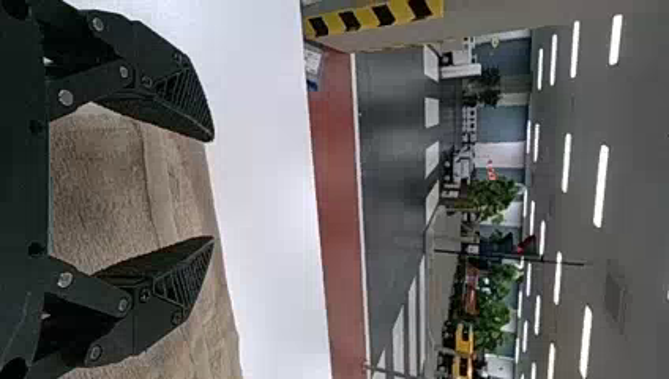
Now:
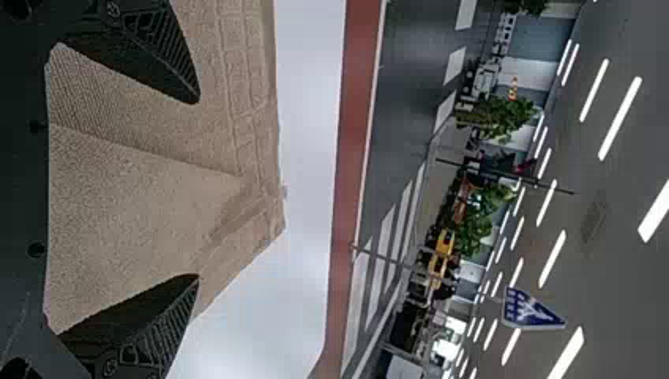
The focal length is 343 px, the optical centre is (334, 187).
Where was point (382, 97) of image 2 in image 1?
[369, 200]
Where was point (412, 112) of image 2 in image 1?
[404, 207]
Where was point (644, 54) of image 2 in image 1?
[600, 125]
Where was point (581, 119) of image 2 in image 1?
[564, 189]
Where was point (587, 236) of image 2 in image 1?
[615, 310]
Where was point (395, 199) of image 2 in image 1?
[401, 301]
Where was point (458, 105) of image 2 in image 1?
[443, 193]
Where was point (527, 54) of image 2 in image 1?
[495, 138]
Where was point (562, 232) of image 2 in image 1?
[586, 309]
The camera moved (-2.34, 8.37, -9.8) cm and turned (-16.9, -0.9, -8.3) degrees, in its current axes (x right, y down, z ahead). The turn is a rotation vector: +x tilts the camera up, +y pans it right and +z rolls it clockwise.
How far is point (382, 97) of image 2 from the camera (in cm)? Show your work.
In image 1: (369, 200)
Lens distortion: small
Without the rotation = (369, 200) rotated by (16.9, 0.9, 8.3) degrees = (381, 103)
Disparity in y = 103 - 97 = 6 px, too small to triangulate
Depth by eye ≈ 340.3 cm
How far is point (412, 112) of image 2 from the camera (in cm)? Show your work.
In image 1: (404, 207)
Lens distortion: small
Without the rotation = (404, 207) rotated by (16.9, 0.9, 8.3) degrees = (415, 115)
Disparity in x = 415 - 412 = 3 px, too small to triangulate
Depth by eye ≈ 466.4 cm
